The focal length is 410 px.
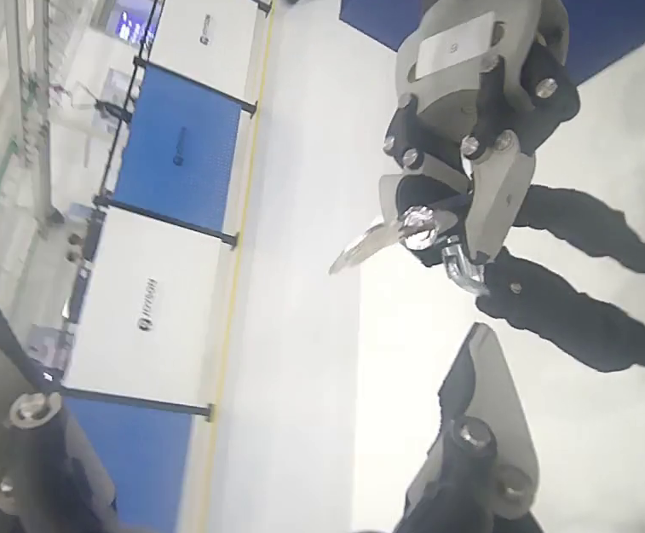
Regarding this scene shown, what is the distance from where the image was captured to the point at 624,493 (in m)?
0.331

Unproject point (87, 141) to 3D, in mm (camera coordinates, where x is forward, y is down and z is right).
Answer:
(4748, -1579, -2890)

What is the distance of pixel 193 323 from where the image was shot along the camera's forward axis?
325.2 centimetres

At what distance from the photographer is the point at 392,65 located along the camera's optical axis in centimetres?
210.7

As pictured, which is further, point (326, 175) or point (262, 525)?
point (326, 175)

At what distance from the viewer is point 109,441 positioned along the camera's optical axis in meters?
2.620

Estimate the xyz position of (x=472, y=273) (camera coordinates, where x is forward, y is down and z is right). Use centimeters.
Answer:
(20.1, 0.4, 6.8)

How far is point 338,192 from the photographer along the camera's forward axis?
87.85 inches

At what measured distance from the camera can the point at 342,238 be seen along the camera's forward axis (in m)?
2.072

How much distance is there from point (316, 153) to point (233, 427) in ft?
6.126

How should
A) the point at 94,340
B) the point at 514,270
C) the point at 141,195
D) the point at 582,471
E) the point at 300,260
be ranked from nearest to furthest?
1. the point at 514,270
2. the point at 582,471
3. the point at 300,260
4. the point at 94,340
5. the point at 141,195

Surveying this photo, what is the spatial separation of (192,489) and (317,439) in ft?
5.583

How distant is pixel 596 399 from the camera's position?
0.374 metres

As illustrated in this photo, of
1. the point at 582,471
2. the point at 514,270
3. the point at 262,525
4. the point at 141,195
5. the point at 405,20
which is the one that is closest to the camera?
the point at 514,270

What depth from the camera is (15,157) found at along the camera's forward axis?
4599 millimetres

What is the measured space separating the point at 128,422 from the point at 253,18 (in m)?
4.263

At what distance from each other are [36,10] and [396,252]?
640.2 cm

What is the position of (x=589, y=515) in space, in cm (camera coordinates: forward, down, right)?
(34.4, 20.6, 22.2)

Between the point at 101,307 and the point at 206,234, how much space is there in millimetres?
1093

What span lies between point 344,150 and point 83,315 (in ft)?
7.246

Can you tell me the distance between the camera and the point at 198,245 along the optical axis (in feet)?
11.325

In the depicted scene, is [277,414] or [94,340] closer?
[277,414]
